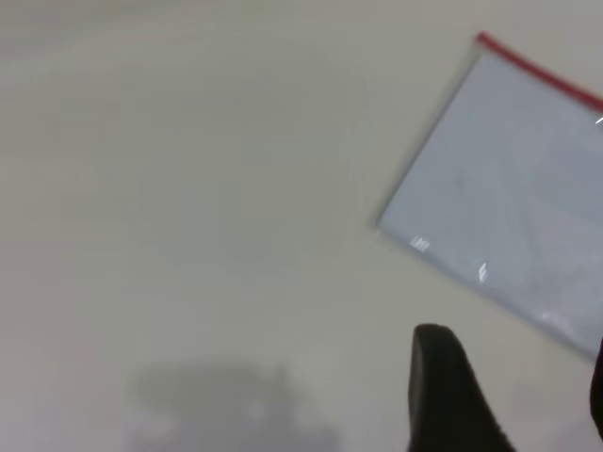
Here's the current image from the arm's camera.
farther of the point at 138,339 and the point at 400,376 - The point at 138,339.
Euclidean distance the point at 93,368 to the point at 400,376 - 42.7 centimeters.
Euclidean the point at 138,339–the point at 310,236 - 17.3 centimeters.
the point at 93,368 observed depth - 47.4 centimeters.
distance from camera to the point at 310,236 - 52.9 centimeters.
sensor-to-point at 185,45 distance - 57.1 centimeters.
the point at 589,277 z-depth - 54.4 centimeters.
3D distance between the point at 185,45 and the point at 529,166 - 35.9 centimeters.
